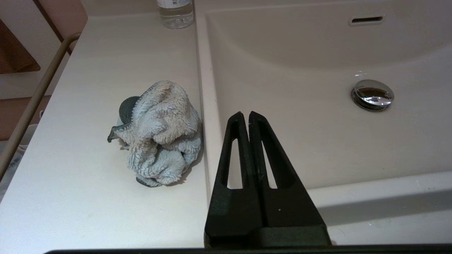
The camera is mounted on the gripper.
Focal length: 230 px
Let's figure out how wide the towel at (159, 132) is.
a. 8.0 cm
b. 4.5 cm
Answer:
a. 8.0 cm
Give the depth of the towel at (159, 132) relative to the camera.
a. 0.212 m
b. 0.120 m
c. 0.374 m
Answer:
a. 0.212 m
